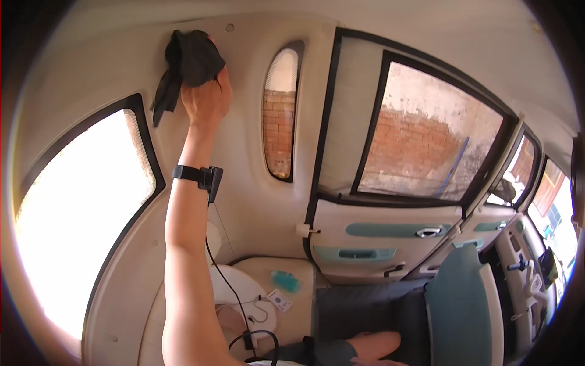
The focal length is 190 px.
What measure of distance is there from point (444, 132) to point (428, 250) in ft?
3.854

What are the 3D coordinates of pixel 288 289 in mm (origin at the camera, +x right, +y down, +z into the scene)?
(-38, 407, 622)

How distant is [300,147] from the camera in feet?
1.393

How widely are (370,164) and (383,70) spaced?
133.1cm

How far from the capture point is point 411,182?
5.151ft

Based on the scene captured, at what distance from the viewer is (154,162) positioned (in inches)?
13.18

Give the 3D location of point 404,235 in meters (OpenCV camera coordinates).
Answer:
(0.389, 0.202, 0.590)

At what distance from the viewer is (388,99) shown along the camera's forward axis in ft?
3.891

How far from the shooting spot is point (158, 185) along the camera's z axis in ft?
1.164

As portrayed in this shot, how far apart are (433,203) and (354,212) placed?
0.304 meters

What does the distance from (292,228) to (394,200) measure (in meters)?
0.344

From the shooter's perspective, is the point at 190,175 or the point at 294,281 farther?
the point at 294,281

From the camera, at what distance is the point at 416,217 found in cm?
55.0

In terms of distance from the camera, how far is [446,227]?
0.559m

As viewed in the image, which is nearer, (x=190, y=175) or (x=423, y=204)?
(x=190, y=175)

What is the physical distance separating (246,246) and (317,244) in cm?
26.6

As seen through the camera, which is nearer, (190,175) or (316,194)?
(190,175)

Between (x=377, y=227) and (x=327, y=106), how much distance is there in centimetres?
42.2

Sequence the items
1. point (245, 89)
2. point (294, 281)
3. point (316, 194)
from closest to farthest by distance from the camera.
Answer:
point (245, 89) → point (316, 194) → point (294, 281)

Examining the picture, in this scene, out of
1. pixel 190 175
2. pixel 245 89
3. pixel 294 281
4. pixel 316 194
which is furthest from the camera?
pixel 294 281

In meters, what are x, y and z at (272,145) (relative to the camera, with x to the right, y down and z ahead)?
(-0.213, -0.281, 1.482)

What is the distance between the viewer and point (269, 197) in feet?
1.696

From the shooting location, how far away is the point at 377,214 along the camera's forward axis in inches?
21.63
